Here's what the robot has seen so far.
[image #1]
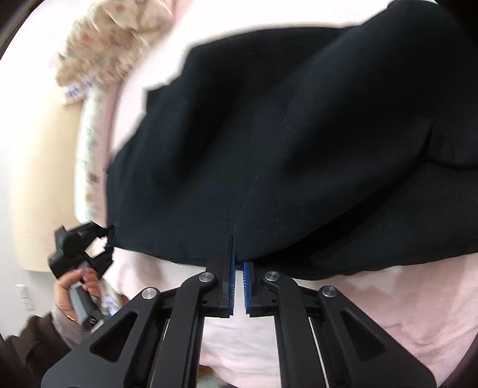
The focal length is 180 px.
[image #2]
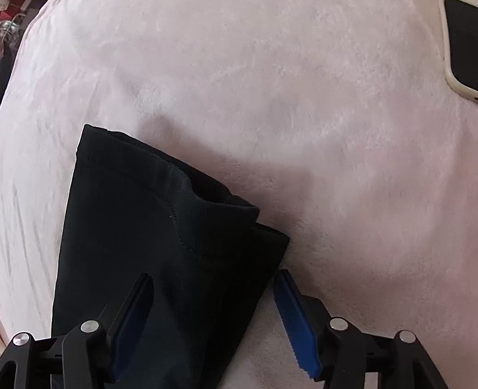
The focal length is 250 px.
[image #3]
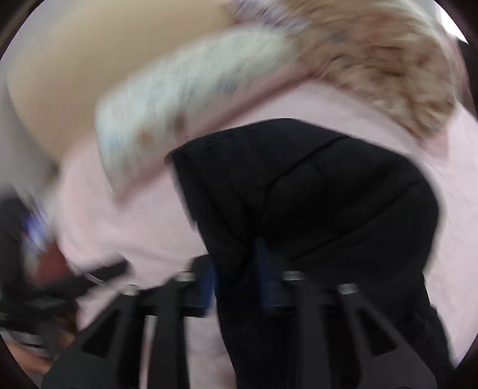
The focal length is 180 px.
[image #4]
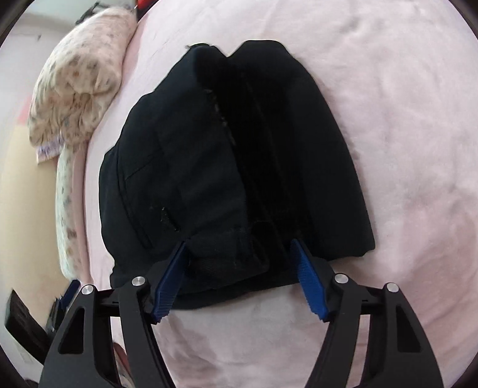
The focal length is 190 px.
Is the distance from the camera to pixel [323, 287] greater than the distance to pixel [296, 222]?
no
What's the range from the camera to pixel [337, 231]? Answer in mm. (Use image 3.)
around 160 mm
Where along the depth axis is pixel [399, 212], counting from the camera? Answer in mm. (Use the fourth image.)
around 100 mm
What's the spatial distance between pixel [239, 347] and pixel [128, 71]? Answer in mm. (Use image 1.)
around 833 mm
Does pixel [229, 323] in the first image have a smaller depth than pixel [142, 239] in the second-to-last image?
yes
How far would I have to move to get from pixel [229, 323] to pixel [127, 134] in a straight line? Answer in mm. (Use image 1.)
around 508 mm
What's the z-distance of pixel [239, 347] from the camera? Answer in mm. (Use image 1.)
around 190 mm
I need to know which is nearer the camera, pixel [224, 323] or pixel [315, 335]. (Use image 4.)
pixel [315, 335]
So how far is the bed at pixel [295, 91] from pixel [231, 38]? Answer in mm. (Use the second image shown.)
around 62 mm
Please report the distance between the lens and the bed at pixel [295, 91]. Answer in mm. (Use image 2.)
around 113 mm
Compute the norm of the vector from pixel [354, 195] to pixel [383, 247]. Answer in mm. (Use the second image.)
around 25 mm
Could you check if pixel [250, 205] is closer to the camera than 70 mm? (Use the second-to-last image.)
no
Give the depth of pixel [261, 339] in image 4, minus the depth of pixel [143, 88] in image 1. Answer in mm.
-232 mm
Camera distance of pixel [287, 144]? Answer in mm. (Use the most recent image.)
around 125 mm
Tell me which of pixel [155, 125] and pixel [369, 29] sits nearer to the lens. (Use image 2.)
pixel [369, 29]
